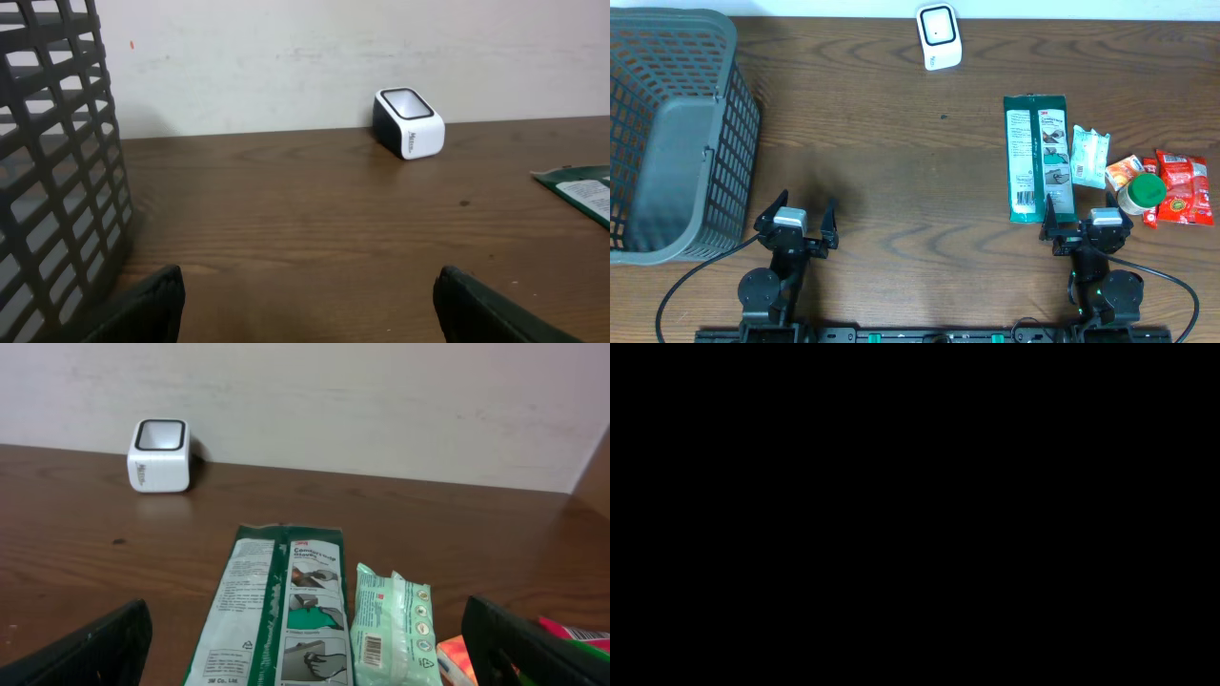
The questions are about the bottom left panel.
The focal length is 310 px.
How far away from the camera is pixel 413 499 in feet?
1.80

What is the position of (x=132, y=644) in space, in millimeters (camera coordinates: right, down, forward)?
(-48, 37, 86)

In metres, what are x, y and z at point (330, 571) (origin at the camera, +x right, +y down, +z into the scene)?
(0.032, 0.064, 0.342)

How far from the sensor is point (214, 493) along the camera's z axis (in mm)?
509

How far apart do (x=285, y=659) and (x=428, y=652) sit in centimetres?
12.3

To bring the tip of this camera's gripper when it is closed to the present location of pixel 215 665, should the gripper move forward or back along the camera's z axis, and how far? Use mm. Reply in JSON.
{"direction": "forward", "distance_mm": 148}

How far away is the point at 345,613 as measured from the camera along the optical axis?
292 mm

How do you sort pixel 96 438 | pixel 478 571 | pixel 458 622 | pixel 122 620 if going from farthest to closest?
1. pixel 96 438
2. pixel 478 571
3. pixel 458 622
4. pixel 122 620

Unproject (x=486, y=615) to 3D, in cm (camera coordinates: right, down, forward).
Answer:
(4.8, 2.7, 8.0)

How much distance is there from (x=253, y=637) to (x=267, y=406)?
421 mm

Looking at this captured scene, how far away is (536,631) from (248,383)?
55.3cm

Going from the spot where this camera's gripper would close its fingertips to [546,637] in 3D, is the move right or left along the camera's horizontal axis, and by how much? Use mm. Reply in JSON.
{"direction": "right", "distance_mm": 54}

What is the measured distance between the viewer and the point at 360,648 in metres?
0.26

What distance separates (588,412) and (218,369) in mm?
659

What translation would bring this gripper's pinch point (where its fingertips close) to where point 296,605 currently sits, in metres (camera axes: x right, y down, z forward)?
(-0.005, 0.053, 0.198)

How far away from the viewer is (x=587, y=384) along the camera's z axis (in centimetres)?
52.7

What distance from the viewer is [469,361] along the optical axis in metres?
0.51

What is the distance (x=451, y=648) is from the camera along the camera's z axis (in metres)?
0.26

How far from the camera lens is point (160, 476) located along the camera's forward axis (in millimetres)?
469

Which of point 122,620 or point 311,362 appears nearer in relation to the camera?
point 122,620

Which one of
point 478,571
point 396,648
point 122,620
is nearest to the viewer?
point 122,620

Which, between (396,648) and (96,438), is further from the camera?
(96,438)

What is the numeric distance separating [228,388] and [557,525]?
0.61 m

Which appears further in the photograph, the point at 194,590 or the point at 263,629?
the point at 194,590

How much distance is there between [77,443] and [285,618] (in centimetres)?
58.2

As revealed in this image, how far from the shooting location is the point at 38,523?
1.312ft

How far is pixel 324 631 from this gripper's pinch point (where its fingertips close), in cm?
18.8
